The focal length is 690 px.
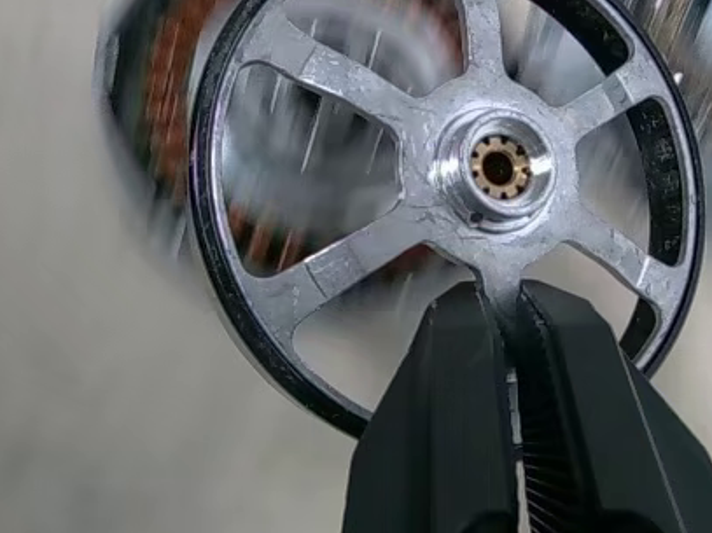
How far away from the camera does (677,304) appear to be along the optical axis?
10.5 centimetres

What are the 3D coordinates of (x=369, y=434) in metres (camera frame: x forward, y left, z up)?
(0.070, -0.002, -0.017)

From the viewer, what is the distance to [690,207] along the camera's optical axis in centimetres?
10.5

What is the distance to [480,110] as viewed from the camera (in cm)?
9.4

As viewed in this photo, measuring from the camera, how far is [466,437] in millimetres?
65

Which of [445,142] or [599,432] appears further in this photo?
[445,142]

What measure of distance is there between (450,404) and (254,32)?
2.09 inches

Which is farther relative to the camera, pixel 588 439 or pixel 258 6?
pixel 258 6

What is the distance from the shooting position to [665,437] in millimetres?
66

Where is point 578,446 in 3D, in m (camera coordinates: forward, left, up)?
(0.063, -0.020, -0.016)

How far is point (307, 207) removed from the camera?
13.6 centimetres

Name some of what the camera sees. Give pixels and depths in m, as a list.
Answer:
- spoked rotor (455, 149): 0.093 m

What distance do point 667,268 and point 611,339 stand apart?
34 millimetres

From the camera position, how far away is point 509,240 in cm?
9.4

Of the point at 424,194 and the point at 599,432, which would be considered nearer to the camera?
the point at 599,432

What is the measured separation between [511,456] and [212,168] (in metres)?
0.052

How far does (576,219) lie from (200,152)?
0.052 meters

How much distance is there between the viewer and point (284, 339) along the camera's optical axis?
87mm
